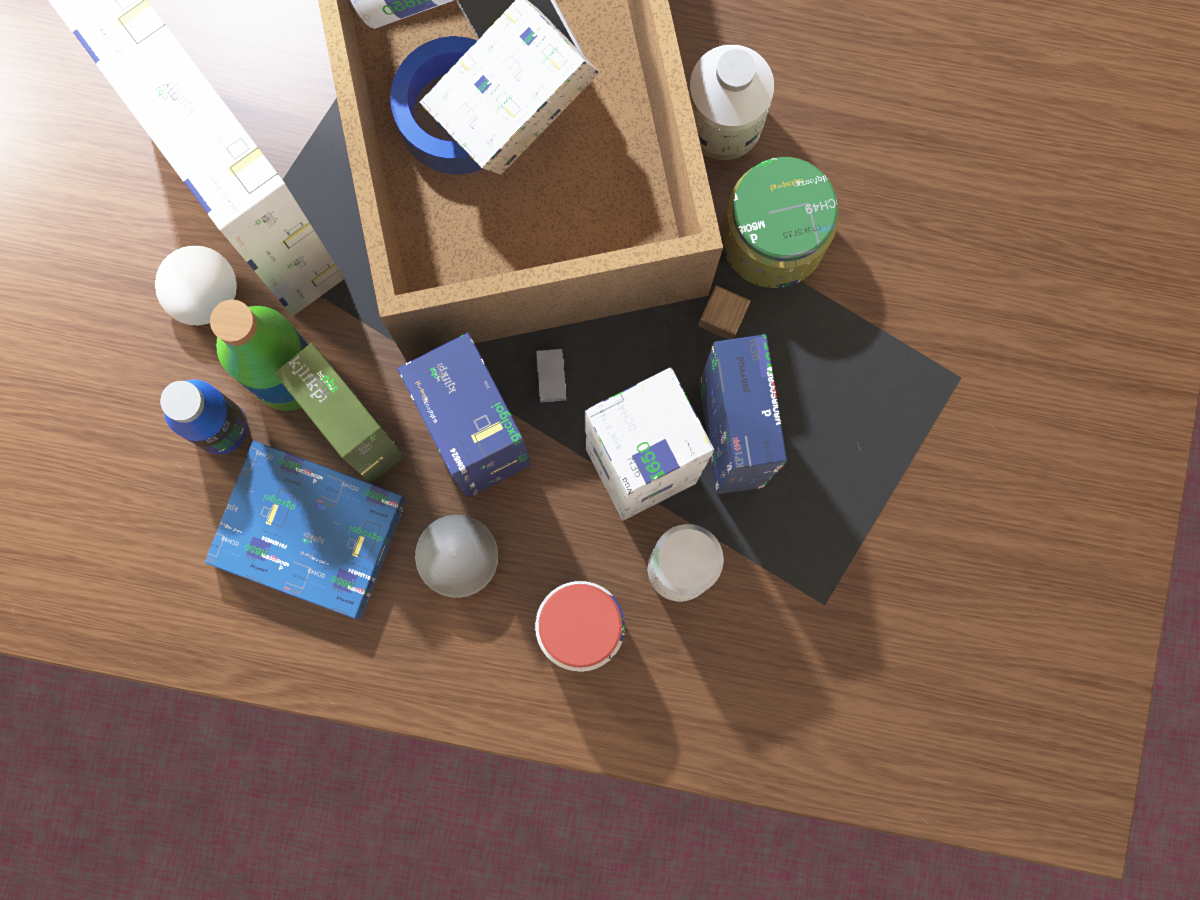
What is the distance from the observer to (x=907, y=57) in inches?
59.47

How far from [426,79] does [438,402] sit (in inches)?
13.37

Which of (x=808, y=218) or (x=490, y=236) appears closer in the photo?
(x=808, y=218)

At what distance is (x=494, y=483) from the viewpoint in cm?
145.6

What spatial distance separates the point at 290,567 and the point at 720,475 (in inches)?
13.85

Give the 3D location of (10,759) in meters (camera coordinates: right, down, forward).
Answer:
(-0.763, 0.401, 2.284)

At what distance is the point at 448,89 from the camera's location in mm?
1363

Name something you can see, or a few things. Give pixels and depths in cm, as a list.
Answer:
- bottle (204, 416): 134.9 cm

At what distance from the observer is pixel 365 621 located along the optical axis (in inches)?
57.02

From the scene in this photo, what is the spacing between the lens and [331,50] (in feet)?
4.370

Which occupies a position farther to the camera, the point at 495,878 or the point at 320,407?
the point at 495,878

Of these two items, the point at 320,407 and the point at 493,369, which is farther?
the point at 493,369

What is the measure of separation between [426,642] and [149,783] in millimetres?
982

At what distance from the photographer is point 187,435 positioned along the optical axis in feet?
4.471

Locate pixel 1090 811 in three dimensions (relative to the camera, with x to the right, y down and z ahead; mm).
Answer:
(398, 293, 1432)

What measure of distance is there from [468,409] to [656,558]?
0.590 ft

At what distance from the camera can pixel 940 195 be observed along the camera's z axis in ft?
4.906

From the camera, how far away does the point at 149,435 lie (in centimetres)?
146.7
